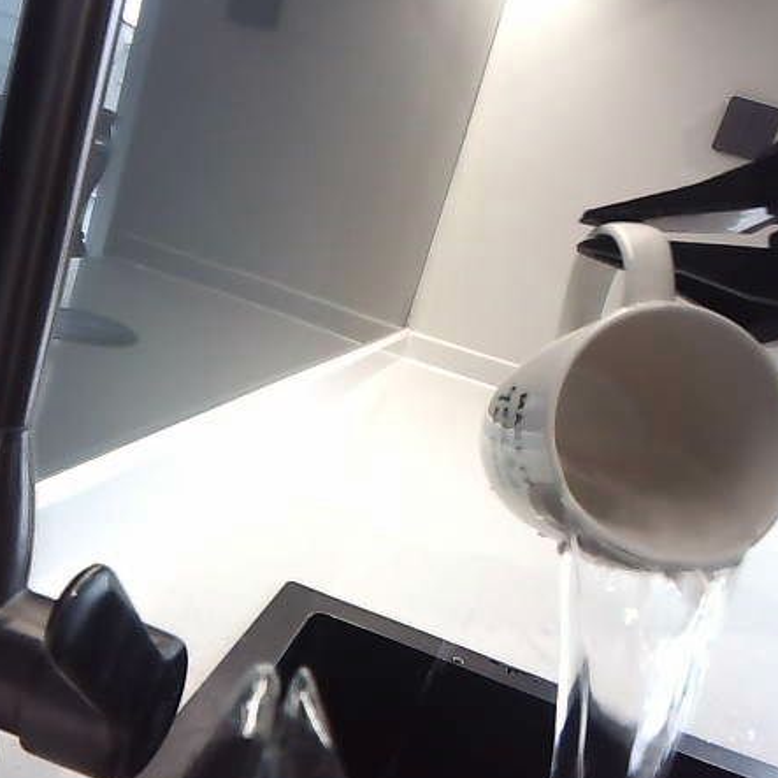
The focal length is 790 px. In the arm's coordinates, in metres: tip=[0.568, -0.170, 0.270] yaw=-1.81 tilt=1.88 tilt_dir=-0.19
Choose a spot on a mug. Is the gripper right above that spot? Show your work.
Mug: pixel (643, 439)
Going straight down, the gripper lands: below the image
Error right in the image: about 0.119 m
Error up in the image: about 0.207 m
Image right, in the arm's axes = (cos(yaw), sin(yaw)) = (cos(-1.81), sin(-1.81)) = (-0.237, -0.972)
Image up, in the arm's axes = (-sin(yaw), cos(yaw)) = (0.972, -0.237)
Move = error right * image right + error up * image up = 0.119 * (-0.237, -0.972) + 0.207 * (0.972, -0.237) = (0.173, -0.165) m
Goal = tip + move = (0.568, -0.170) + (0.173, -0.165) = (0.741, -0.335) m
Length of the move = sqrt(0.173^2 + (-0.165)^2) = 0.239 m
Lined up (within 0.02 m)? 0.239 >= 0.02, so no
